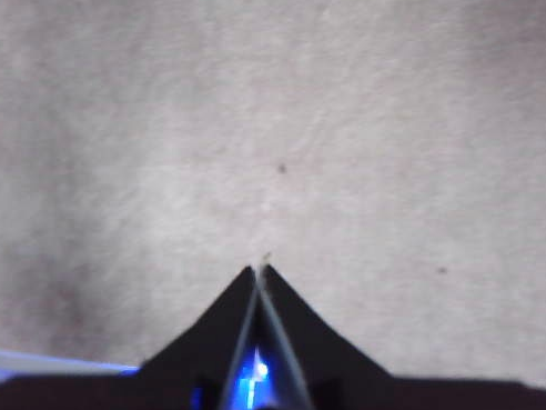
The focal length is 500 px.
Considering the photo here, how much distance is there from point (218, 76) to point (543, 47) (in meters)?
0.175

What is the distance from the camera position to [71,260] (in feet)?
1.187

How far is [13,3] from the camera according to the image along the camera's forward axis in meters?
0.349

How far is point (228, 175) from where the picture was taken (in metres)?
0.311

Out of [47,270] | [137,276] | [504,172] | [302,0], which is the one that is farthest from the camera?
[47,270]

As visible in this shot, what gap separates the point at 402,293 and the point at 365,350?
1.61 inches

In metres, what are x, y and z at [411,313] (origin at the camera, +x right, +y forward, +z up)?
(0.077, 0.284, -0.060)

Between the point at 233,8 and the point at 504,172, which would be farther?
the point at 233,8

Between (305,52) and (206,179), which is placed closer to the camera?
(305,52)

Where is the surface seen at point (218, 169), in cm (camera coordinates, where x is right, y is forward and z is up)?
(-3.5, 31.2, 2.2)

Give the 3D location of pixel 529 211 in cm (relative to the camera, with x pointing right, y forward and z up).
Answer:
(12.9, 25.7, -0.3)

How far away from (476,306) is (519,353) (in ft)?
0.102

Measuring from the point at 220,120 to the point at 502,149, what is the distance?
0.159 metres

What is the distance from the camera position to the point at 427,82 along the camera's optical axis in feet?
0.866

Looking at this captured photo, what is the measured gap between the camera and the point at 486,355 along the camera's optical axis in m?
0.273

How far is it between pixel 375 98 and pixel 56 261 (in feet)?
0.837

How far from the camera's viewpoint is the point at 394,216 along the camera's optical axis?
0.279m

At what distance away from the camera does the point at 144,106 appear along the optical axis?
0.324 m

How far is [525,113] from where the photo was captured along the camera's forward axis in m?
0.251

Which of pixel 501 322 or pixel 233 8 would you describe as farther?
pixel 233 8

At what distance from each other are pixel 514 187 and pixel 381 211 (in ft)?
0.221

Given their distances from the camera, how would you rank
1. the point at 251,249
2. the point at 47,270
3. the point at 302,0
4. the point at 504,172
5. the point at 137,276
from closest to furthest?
the point at 504,172, the point at 302,0, the point at 251,249, the point at 137,276, the point at 47,270

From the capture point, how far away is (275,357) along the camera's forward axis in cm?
10.0
